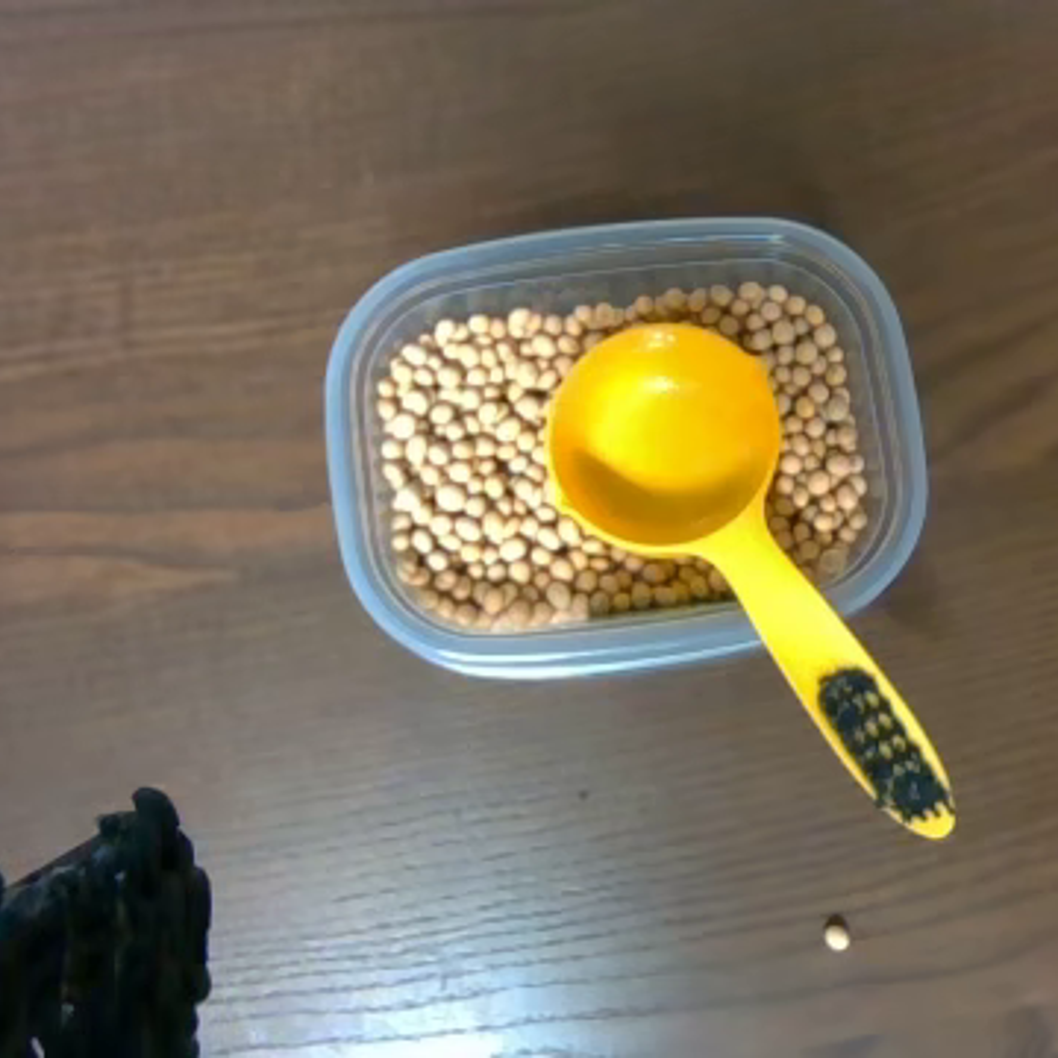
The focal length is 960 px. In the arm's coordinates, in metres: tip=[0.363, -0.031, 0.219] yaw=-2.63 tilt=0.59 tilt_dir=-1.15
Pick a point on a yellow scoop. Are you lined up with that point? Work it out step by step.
Yellow scoop: at (665, 415)
Where the gripper would land: (609, 735)
Error right in the picture ≈ 0.014 m
Error up in the picture ≈ 0.092 m
Picture right, in the arm's axes = (cos(yaw), sin(yaw)) = (cos(-2.63), sin(-2.63)) = (-0.872, -0.490)
Picture up, in the arm's axes = (-sin(yaw), cos(yaw)) = (0.490, -0.872)
Move = error right * picture right + error up * picture up = 0.014 * (-0.872, -0.490) + 0.092 * (0.490, -0.872) = (0.033, -0.087) m
Target = tip + move = (0.363, -0.031) + (0.033, -0.087) = (0.396, -0.118) m
Distance to move = sqrt(0.033^2 + (-0.087)^2) = 0.093 m
Lined up (within 0.02 m)? 0.093 >= 0.02, so no
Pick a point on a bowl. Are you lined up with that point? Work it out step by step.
Bowl: at (580, 265)
Where the gripper would land: (609, 735)
Error right in the picture ≈ -0.010 m
Error up in the picture ≈ 0.133 m
Picture right, in the arm's axes = (cos(yaw), sin(yaw)) = (cos(-2.63), sin(-2.63)) = (-0.872, -0.490)
Picture up, in the arm's axes = (-sin(yaw), cos(yaw)) = (0.490, -0.872)
Move = error right * picture right + error up * picture up = -0.010 * (-0.872, -0.490) + 0.133 * (0.490, -0.872) = (0.074, -0.111) m
Target = tip + move = (0.363, -0.031) + (0.074, -0.111) = (0.437, -0.142) m
Distance to move = sqrt(0.074^2 + (-0.111)^2) = 0.133 m
Lined up (within 0.02 m)? 0.133 >= 0.02, so no
